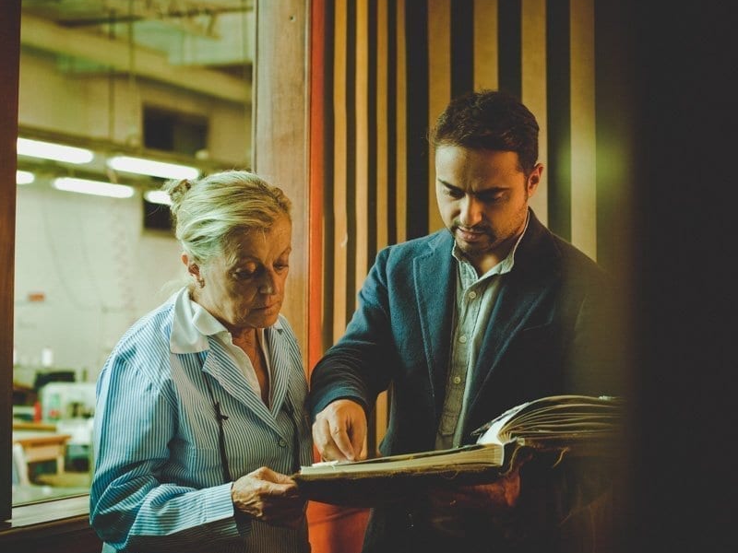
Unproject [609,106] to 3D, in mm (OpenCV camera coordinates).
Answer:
(609, -431, 1974)

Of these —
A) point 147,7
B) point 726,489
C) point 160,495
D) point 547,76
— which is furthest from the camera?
point 147,7

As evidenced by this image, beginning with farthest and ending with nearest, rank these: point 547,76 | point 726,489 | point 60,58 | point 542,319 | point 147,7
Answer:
point 60,58
point 147,7
point 547,76
point 542,319
point 726,489

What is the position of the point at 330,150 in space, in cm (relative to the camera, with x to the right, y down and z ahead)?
(-12, -39, 246)

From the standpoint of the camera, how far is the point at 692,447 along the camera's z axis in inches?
15.8

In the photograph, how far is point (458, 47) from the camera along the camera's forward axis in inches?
88.6

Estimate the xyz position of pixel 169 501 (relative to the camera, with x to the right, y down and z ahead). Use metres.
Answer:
(-0.31, 0.35, 1.23)

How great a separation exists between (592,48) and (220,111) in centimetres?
786

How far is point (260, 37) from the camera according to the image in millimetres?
2474

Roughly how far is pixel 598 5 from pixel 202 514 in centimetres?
155

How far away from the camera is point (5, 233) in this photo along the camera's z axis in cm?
168

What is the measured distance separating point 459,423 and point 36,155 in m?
5.63

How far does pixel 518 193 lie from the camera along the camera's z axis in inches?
59.0

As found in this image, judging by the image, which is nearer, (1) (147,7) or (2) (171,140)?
(1) (147,7)

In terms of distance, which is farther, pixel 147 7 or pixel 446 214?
pixel 147 7

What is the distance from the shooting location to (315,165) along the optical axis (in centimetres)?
242

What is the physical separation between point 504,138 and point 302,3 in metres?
1.22

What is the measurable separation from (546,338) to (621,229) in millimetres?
1045

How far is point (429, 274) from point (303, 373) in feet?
1.07

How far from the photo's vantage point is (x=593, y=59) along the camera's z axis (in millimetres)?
2017

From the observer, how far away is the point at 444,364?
153 cm

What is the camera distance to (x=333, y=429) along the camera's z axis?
4.48 feet

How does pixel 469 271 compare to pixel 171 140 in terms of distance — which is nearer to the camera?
pixel 469 271
